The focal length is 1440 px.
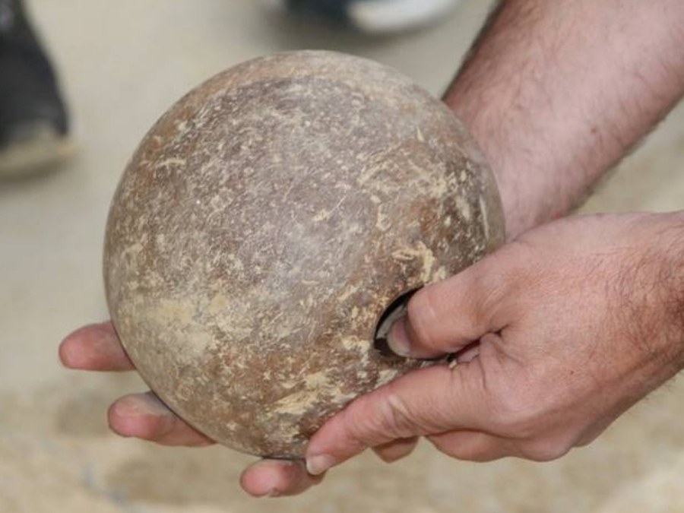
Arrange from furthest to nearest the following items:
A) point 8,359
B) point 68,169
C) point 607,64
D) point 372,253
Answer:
1. point 68,169
2. point 8,359
3. point 607,64
4. point 372,253

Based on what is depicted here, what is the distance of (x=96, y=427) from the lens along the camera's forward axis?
103 inches

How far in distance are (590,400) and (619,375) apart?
0.05m

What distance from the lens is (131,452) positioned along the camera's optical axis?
2.57 metres

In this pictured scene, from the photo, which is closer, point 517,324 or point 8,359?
point 517,324

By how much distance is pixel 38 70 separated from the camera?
11.1 feet

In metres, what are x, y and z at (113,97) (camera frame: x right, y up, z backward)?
(-0.56, 0.39, -3.55)

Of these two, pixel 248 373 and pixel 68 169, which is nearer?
pixel 248 373

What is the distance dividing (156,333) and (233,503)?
2.91 feet

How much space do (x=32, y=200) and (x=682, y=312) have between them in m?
2.00

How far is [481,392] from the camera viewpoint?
5.37 feet

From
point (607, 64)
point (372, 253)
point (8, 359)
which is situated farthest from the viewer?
point (8, 359)

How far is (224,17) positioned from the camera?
381 centimetres

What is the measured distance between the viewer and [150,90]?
354cm

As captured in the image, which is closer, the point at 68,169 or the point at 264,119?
the point at 264,119

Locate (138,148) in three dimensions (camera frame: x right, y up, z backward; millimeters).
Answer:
(-241, 128, -1714)

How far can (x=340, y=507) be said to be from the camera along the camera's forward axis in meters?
2.42

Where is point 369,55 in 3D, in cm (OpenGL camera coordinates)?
(7, 50, -358)

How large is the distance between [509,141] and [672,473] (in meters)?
0.73

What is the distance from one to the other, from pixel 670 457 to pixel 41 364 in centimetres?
120

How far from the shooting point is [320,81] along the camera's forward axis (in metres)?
1.66

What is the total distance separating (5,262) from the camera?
3078 millimetres

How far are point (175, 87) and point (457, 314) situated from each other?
2.05m
